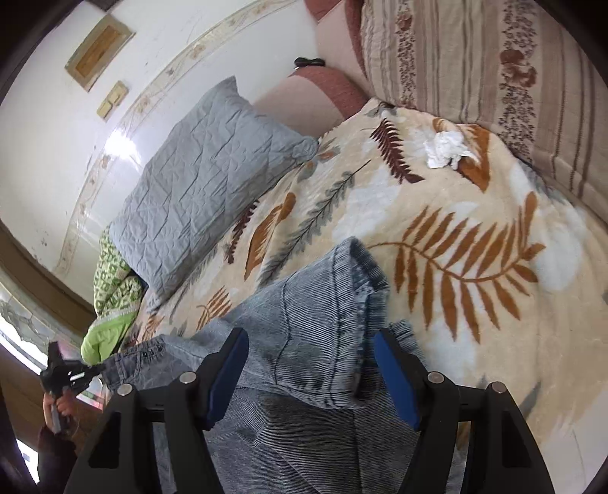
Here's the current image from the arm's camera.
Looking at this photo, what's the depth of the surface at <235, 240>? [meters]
0.487 m.

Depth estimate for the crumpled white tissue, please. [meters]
0.213 m.

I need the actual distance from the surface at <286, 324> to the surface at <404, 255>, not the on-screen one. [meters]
0.125 m.

